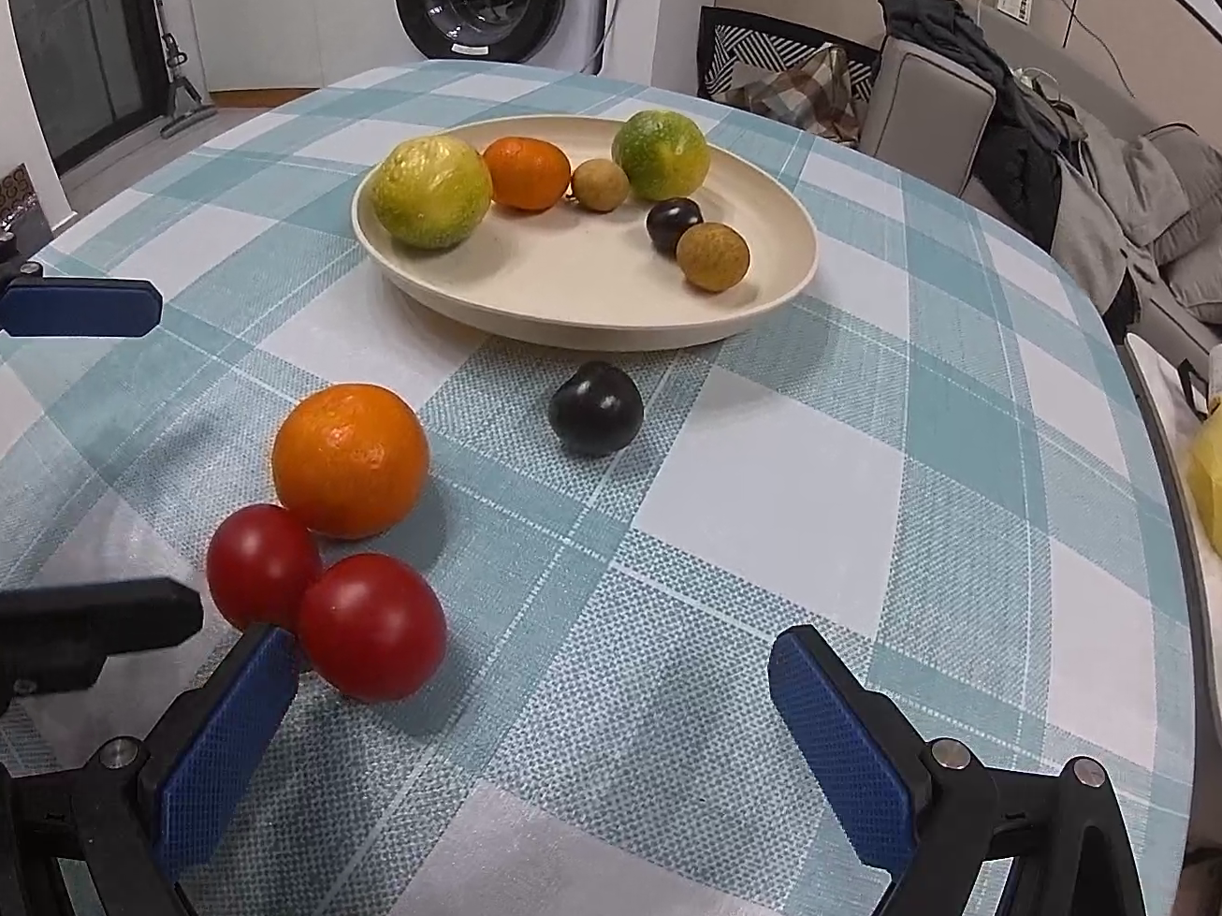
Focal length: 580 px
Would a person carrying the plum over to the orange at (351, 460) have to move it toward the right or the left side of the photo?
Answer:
Left.
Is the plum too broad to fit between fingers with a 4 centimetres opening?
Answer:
No.
